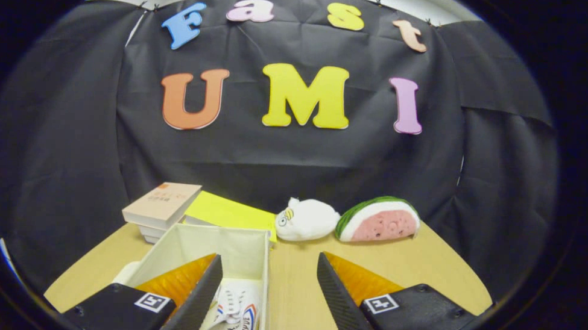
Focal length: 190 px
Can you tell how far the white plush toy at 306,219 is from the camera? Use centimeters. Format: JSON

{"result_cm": 50.9}

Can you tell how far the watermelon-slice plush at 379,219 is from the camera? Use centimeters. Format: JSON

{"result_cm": 50.4}

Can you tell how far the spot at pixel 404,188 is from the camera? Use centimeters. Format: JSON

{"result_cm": 82.3}

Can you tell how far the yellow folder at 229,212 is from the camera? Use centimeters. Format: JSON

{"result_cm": 51.1}

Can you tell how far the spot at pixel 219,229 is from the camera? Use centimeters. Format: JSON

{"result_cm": 31.5}

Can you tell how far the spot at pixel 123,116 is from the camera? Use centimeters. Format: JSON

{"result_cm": 61.2}

